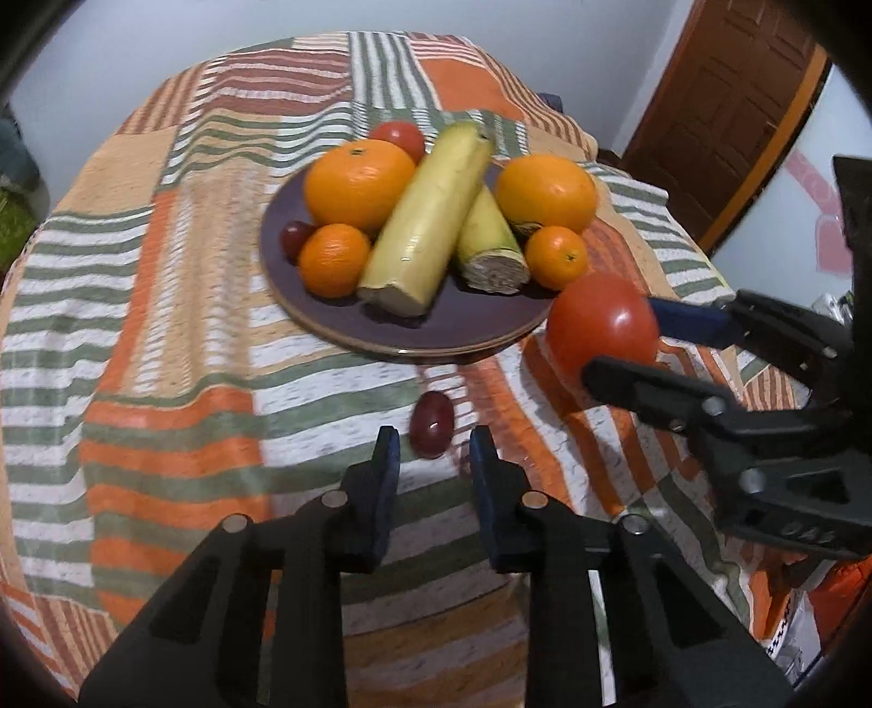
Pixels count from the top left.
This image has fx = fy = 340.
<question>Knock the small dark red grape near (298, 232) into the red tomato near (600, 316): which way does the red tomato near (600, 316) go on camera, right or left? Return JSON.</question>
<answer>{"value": "right"}</answer>
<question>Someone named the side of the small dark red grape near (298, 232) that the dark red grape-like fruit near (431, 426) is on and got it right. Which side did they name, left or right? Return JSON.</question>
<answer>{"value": "right"}</answer>
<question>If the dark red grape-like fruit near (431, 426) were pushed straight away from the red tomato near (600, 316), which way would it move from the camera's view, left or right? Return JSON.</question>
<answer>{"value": "left"}</answer>
